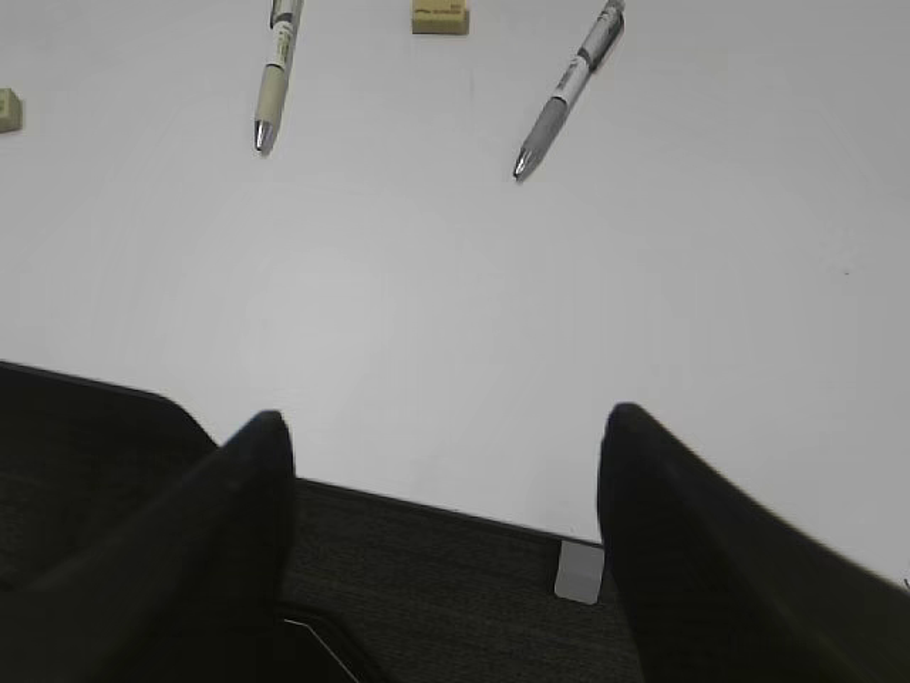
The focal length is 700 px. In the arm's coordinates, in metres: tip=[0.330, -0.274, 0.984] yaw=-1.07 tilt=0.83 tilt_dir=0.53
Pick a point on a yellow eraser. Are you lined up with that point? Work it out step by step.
Yellow eraser: at (441, 20)
Going straight down, the gripper lands at: (463, 597)
Gap right in the image ~ -0.005 m
Gap up in the image ~ 0.296 m
Image right, in the arm's axes = (cos(yaw), sin(yaw)) = (cos(-1.07), sin(-1.07)) = (0.480, -0.877)
Image up, in the arm's axes = (-sin(yaw), cos(yaw)) = (0.877, 0.480)
Move = gap right * image right + gap up * image up = -0.005 * (0.480, -0.877) + 0.296 * (0.877, 0.480) = (0.257, 0.146) m
Target = tip + move = (0.330, -0.274) + (0.257, 0.146) = (0.587, -0.128) m
Distance to move = sqrt(0.257**2 + 0.146**2) = 0.296 m
Lined up (within 0.02 m)? 0.296 >= 0.02, so no
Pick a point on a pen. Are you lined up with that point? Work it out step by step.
Pen: at (607, 27)
Going straight down, the gripper lands at: (463, 597)
Gap right in the image ~ 0.093 m
Gap up in the image ~ 0.291 m
Image right, in the arm's axes = (cos(yaw), sin(yaw)) = (cos(-1.07), sin(-1.07)) = (0.480, -0.877)
Image up, in the arm's axes = (-sin(yaw), cos(yaw)) = (0.877, 0.480)
Move = gap right * image right + gap up * image up = 0.093 * (0.480, -0.877) + 0.291 * (0.877, 0.480) = (0.300, 0.058) m
Target = tip + move = (0.330, -0.274) + (0.300, 0.058) = (0.630, -0.216) m
Distance to move = sqrt(0.300**2 + 0.058**2) = 0.306 m
Lined up (within 0.02 m)? 0.306 >= 0.02, so no
